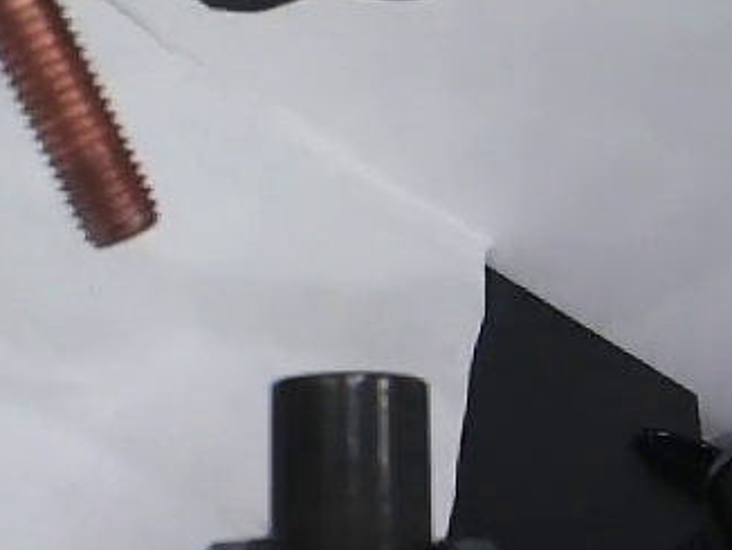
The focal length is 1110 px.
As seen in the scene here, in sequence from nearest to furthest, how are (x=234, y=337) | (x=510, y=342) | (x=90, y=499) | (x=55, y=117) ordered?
(x=55, y=117), (x=90, y=499), (x=234, y=337), (x=510, y=342)

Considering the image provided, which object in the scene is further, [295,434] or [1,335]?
[1,335]

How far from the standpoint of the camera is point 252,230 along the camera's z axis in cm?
66.4

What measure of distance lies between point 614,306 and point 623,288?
1.6cm

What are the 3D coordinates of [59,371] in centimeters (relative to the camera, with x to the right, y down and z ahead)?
(-13.9, 4.4, 49.8)

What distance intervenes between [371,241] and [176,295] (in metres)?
0.180

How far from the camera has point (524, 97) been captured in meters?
0.746

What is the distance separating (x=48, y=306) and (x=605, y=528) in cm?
33.1

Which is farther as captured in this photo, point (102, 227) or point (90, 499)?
point (90, 499)

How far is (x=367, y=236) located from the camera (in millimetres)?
727

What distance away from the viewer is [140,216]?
112mm

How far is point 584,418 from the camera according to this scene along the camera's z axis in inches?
27.72

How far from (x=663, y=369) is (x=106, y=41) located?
45.8cm

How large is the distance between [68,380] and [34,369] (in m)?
0.016

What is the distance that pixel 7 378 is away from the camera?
479mm

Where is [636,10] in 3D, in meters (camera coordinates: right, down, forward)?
(0.167, -0.163, 0.702)

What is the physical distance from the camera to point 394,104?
76.8 centimetres

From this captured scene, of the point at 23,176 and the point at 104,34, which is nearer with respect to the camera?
the point at 23,176

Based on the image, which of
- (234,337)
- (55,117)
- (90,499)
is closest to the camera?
(55,117)

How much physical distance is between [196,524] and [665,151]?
0.426 m

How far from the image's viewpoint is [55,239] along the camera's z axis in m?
0.563

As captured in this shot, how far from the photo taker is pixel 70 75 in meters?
0.111

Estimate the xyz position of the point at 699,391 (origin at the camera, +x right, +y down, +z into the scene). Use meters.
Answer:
(0.248, 0.087, 0.831)
